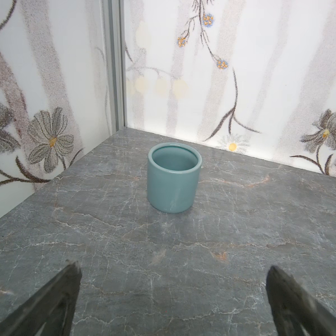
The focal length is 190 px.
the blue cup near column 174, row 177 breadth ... 71 millimetres
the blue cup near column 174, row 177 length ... 100 millimetres
